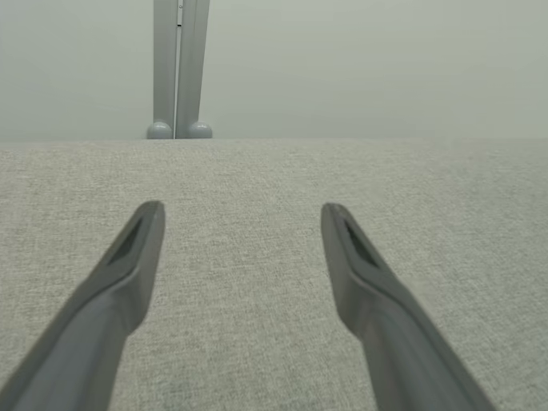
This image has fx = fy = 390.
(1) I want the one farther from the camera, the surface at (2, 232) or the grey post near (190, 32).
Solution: The grey post near (190, 32).
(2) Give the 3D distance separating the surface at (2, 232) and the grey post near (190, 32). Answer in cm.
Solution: 44.2 centimeters.
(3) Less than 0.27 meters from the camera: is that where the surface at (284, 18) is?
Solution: Nope.
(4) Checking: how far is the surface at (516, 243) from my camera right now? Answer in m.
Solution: 0.270 meters.
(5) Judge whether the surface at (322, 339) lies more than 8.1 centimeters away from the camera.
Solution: Yep.
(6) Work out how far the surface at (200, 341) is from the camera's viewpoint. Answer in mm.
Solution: 164 millimeters.
